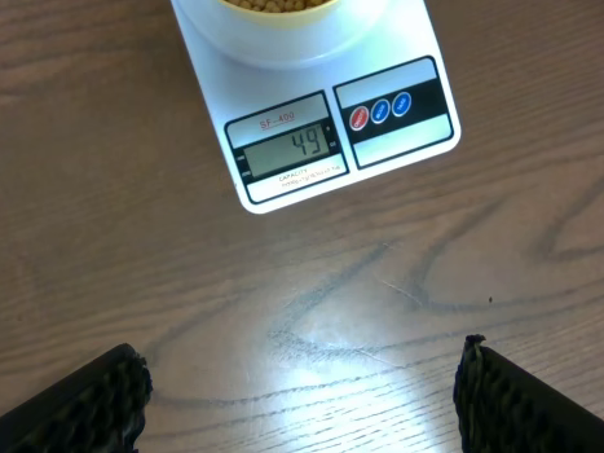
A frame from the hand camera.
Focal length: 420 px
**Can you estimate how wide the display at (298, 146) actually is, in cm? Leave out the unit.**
2.1

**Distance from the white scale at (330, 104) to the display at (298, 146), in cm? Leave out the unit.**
3.4

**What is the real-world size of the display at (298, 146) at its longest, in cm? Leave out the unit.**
5.1

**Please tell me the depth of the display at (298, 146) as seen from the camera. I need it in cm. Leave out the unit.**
27.1

